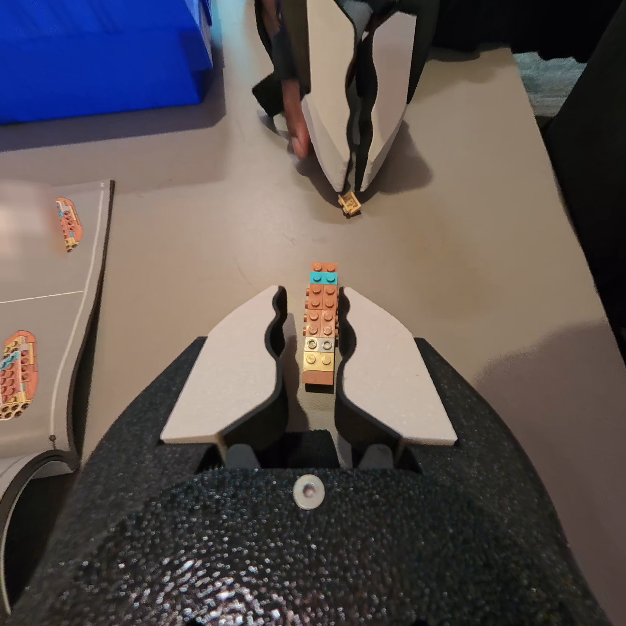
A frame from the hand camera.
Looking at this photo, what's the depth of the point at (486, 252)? I'd estimate 17.8 cm.
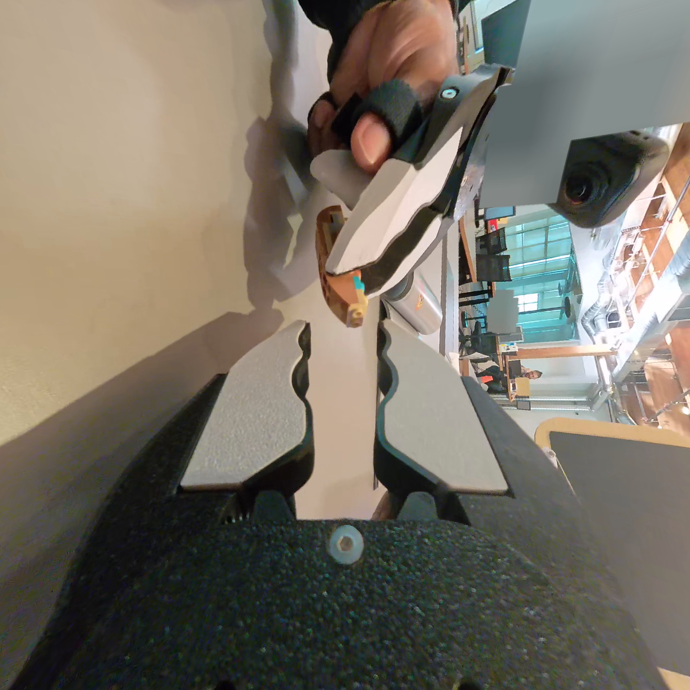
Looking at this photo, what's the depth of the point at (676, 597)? I'd estimate 38.8 cm.
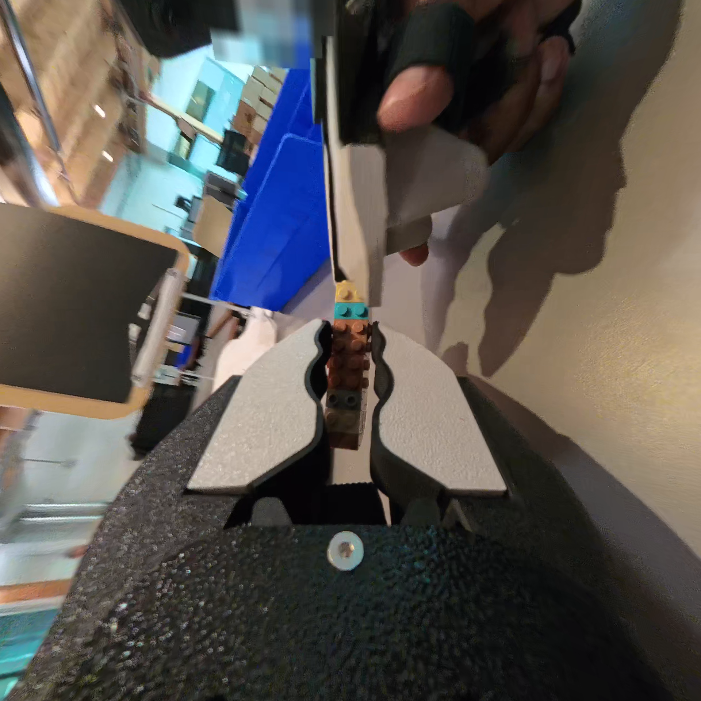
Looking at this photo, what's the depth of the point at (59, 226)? I'd estimate 49.0 cm.
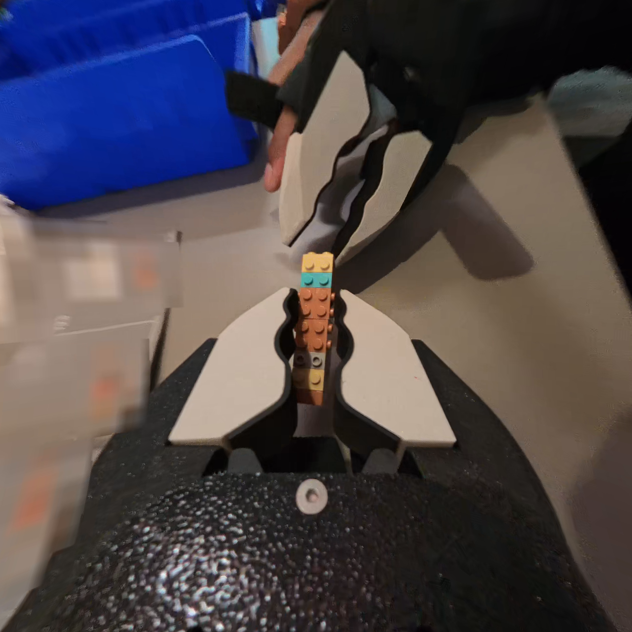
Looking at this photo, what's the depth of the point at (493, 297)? I'd estimate 18.0 cm.
